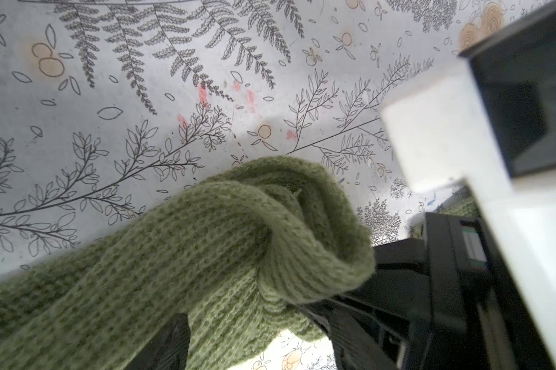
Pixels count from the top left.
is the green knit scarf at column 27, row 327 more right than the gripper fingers Nope.
